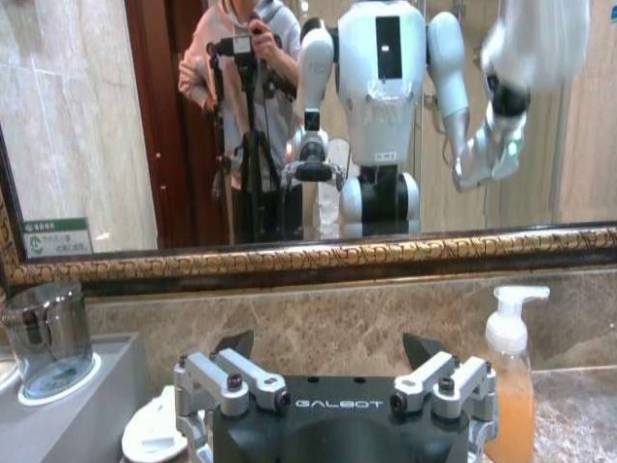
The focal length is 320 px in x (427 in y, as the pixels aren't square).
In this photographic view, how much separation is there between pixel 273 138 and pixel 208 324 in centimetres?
92.9

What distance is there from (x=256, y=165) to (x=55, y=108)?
713mm

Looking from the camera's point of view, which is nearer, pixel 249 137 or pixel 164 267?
pixel 164 267

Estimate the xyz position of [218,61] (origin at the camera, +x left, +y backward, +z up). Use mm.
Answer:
(343, -1198, 484)

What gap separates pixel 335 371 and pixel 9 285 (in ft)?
1.413

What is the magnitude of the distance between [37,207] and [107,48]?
1.201ft

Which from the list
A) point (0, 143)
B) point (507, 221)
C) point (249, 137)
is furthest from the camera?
point (507, 221)

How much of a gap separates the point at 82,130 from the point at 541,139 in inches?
90.73

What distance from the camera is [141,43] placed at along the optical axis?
1.395 metres

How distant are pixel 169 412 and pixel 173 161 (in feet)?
4.226

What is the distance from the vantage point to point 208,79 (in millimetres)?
1246

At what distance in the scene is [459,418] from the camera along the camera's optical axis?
10.9cm

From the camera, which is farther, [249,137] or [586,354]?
[249,137]

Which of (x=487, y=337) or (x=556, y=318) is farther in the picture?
(x=556, y=318)

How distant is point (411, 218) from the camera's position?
2.985ft

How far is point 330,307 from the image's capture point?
414mm

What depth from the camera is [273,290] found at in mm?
412

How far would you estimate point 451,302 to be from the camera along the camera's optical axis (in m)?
0.412

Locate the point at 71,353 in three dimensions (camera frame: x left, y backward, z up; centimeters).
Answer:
(27.0, -35.9, -10.4)

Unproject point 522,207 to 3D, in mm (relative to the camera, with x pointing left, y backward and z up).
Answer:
(-1435, -2074, 120)

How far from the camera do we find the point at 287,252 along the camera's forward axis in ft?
1.300

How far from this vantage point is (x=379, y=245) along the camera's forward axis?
39.4 cm

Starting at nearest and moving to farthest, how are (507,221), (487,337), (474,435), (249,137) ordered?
1. (474,435)
2. (487,337)
3. (249,137)
4. (507,221)
